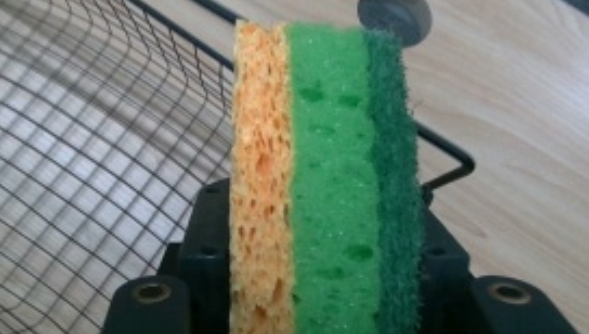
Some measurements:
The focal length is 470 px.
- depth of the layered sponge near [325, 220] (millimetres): 66
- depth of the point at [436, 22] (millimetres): 316
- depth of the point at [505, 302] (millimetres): 71
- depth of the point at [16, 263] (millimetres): 222
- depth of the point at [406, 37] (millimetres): 309
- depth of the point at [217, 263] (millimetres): 74
